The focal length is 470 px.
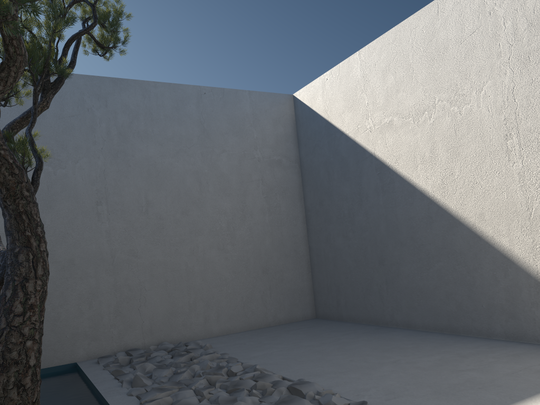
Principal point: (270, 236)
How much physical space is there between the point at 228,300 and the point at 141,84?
2.45 meters

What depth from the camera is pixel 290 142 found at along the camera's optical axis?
5.68 meters

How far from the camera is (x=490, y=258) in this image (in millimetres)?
3538

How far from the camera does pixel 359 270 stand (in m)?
4.87

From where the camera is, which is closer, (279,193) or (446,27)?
(446,27)

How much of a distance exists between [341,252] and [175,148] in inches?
83.0

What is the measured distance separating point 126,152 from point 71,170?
0.56m

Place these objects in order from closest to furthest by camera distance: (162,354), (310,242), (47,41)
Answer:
(47,41) < (162,354) < (310,242)

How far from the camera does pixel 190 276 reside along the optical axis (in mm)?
4923

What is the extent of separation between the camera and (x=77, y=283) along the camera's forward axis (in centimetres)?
439

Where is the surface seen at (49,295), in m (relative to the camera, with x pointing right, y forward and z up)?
(-2.02, 4.26, -0.54)

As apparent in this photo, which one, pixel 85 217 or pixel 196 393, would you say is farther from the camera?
pixel 85 217

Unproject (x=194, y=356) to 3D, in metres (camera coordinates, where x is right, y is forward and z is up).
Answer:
(-0.63, 3.91, -1.00)

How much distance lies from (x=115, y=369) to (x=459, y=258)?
9.58 ft

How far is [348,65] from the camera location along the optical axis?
4815 mm

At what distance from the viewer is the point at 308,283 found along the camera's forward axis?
5.63 meters

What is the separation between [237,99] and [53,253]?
260 cm

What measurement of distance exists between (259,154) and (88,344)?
274 cm

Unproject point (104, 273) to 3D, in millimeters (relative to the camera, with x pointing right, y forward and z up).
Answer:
(-1599, 4513, -359)

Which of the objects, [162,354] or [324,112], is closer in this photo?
[162,354]

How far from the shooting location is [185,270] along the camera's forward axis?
4903mm

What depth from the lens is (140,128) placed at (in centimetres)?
480

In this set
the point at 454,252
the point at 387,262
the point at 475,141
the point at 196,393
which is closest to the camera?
the point at 196,393
